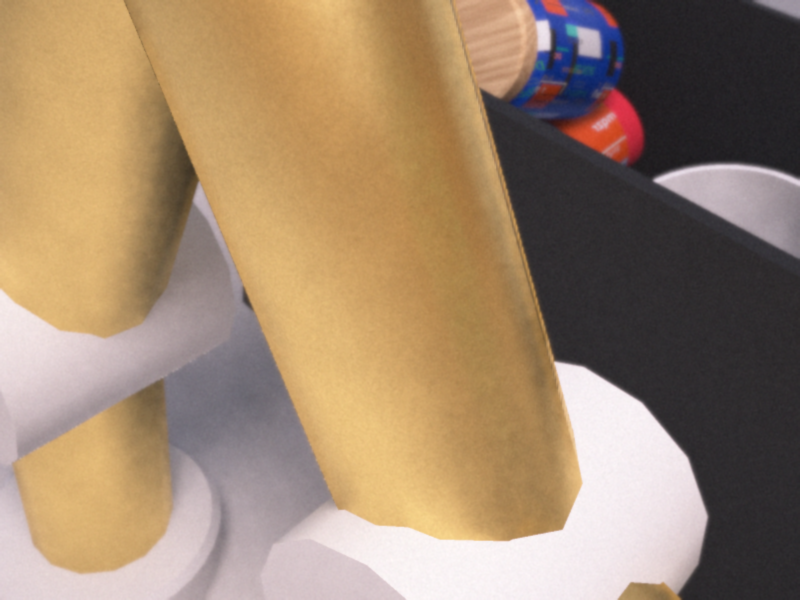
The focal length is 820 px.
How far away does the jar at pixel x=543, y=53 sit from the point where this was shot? roughly 17in
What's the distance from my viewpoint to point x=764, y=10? roughly 19in
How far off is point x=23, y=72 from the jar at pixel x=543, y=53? roughly 12in
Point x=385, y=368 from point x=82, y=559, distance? roughly 10in
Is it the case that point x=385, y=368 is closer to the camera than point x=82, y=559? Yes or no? yes
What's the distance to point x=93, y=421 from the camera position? roughly 12in
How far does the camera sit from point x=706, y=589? roughly 14in
